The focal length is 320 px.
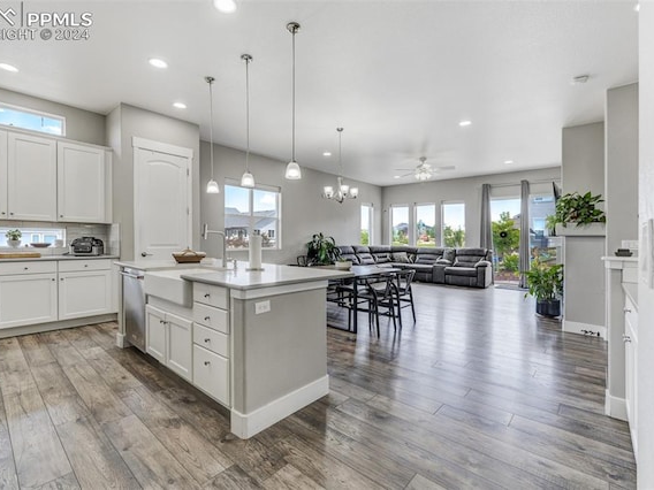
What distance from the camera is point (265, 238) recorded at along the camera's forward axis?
7.27m

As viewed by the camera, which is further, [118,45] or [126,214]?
[126,214]

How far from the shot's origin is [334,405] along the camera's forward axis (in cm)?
235

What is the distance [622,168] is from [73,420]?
5.35 meters

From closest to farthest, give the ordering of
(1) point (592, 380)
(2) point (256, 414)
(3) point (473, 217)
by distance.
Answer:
(2) point (256, 414) < (1) point (592, 380) < (3) point (473, 217)

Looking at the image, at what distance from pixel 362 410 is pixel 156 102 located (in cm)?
446

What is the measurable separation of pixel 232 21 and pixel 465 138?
4535mm

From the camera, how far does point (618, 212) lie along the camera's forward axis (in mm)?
3406

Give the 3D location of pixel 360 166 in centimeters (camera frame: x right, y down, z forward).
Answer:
(84, -196, 794)

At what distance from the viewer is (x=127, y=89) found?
3.83 metres

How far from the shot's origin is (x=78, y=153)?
4.24 m

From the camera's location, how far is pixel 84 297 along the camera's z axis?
4189mm

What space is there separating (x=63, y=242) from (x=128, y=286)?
204cm

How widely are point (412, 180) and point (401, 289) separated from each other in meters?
5.63

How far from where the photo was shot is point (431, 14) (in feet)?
8.37

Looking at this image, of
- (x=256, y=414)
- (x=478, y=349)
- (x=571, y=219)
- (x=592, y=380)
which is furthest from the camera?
(x=571, y=219)

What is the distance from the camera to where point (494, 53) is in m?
3.09

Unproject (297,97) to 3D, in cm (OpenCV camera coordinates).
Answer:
(-38, -188, 404)

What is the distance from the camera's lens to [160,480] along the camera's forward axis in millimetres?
1613

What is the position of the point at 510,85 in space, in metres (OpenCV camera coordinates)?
(2.12, -1.84, 3.76)

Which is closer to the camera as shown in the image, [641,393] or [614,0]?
[641,393]

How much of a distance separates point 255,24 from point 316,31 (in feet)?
1.71
